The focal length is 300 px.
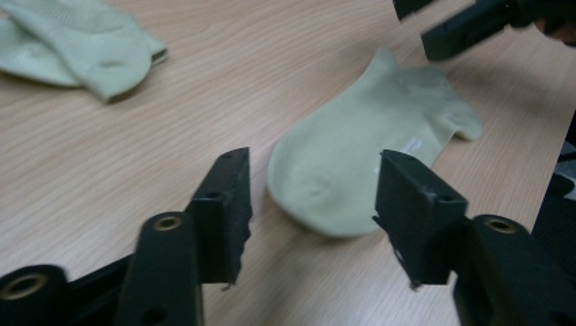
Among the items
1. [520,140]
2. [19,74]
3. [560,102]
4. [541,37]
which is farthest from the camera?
[541,37]

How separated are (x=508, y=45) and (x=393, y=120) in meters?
0.225

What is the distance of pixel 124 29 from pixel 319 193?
16.0cm

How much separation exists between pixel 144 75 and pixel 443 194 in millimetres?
166

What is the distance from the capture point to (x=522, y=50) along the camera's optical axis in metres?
0.315

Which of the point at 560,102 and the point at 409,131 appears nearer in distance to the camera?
the point at 409,131

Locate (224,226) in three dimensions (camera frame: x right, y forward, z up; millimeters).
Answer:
(-16, 73, -16)

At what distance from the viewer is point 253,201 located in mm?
149

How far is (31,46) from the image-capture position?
16.8 cm

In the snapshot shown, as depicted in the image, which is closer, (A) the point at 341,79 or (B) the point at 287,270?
(B) the point at 287,270

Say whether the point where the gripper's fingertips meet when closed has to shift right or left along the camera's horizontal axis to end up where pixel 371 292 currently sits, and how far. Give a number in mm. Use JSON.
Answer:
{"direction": "right", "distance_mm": 28}

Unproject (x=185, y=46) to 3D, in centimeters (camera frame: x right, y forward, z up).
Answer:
(-7.4, 21.1, 8.4)

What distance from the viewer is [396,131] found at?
198 mm

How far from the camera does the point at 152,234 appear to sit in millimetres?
65

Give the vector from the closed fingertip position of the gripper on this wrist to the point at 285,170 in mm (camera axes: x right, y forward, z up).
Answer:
(-11, 49, 4)

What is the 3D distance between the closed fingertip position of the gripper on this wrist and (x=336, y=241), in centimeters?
4.6

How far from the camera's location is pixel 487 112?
9.25 inches

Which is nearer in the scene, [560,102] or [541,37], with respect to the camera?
[560,102]

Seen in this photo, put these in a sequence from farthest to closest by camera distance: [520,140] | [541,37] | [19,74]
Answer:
[541,37], [520,140], [19,74]

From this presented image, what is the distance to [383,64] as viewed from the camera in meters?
0.226

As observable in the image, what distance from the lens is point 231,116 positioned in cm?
18.0

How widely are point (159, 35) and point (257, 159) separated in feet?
0.418

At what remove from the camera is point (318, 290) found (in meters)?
0.129

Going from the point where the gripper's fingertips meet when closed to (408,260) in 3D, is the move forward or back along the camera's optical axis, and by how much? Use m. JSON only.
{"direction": "back", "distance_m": 0.032}

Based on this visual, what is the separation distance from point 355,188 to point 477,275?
100 millimetres

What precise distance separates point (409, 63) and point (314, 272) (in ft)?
0.675

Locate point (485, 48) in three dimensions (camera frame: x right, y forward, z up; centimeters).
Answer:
(20.4, 30.2, 11.9)
